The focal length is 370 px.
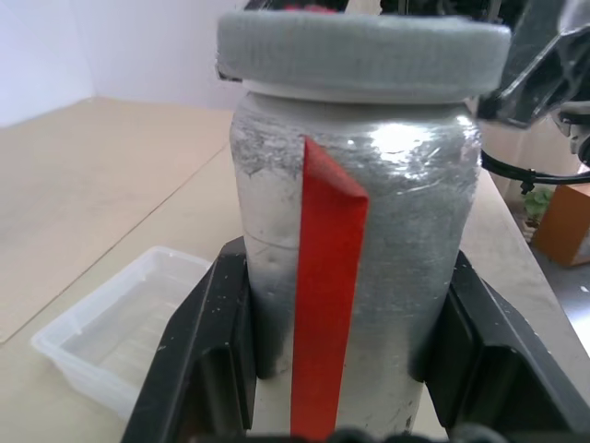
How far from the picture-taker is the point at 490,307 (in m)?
0.06

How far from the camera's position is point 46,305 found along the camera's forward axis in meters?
0.27

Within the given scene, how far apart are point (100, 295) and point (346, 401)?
221 millimetres

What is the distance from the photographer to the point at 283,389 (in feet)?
0.25

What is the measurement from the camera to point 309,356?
67 millimetres

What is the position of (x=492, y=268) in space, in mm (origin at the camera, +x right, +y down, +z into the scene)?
(174, 39, 320)

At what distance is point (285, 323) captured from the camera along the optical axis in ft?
0.22

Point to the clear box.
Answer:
(83, 365)

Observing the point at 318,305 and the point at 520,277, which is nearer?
the point at 318,305

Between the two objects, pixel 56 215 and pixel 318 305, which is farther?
pixel 56 215

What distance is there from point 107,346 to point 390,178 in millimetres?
246

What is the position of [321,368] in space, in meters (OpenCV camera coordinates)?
(0.005, 0.027, 0.068)

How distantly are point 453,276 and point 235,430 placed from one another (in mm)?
51

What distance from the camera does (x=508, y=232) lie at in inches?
14.37

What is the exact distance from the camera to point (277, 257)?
0.06m

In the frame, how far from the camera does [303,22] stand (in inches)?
2.04

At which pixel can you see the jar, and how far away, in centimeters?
(396, 231), 5.7 centimeters

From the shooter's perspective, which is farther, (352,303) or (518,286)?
(518,286)

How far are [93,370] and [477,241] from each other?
0.34 m
